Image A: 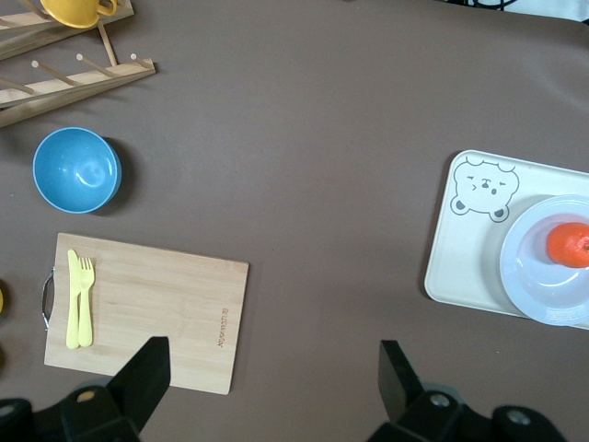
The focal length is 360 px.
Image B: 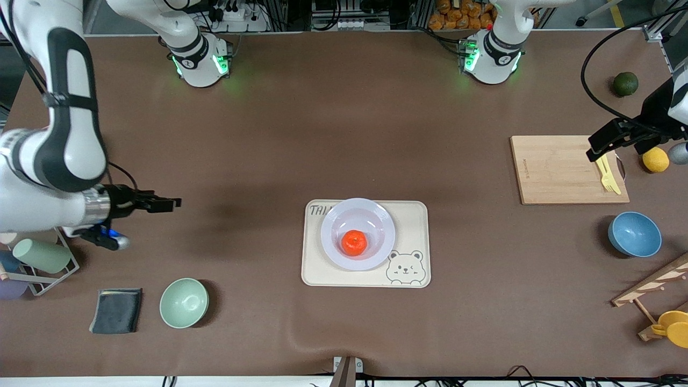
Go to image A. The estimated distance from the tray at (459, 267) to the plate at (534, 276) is 13.4 cm.
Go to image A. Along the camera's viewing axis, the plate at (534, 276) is 62.2 cm out.
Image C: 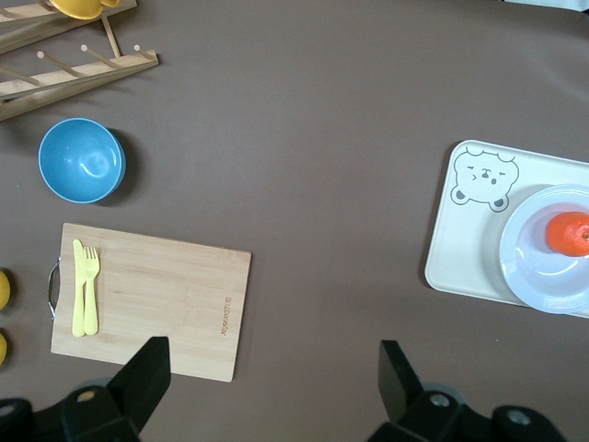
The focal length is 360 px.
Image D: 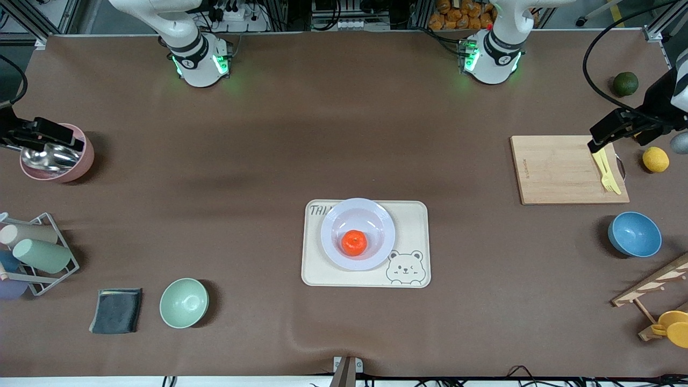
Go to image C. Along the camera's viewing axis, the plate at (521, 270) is 63.1 cm out.
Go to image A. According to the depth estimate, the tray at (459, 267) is 62.1 cm from the camera.
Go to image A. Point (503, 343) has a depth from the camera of 63.3 cm.
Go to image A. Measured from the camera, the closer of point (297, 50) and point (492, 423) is point (492, 423).
